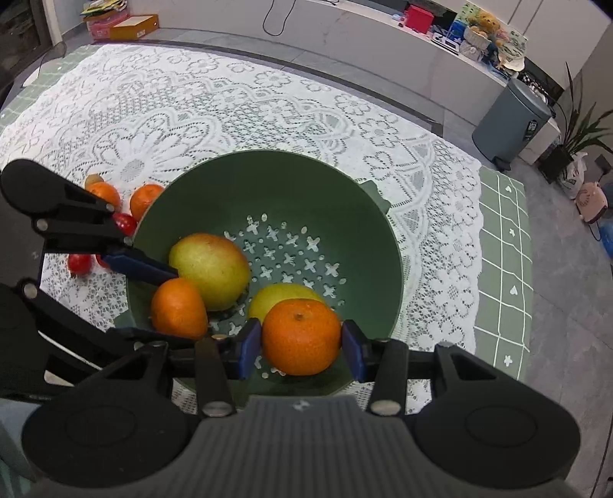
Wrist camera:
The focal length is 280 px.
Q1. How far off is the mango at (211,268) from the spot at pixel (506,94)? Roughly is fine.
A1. My estimate is 1.37 m.

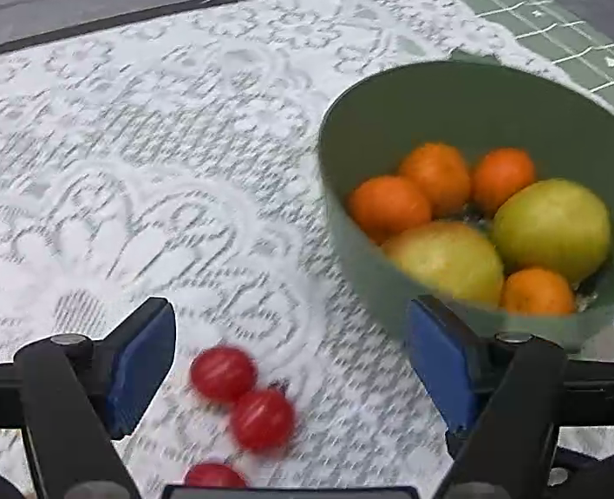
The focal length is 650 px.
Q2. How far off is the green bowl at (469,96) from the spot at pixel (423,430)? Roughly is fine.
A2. My estimate is 0.21 m.

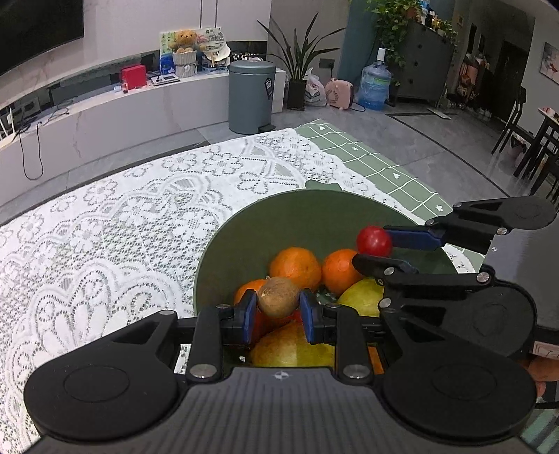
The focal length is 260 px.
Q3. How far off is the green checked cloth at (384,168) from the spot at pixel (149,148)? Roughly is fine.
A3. My estimate is 1.24 m.

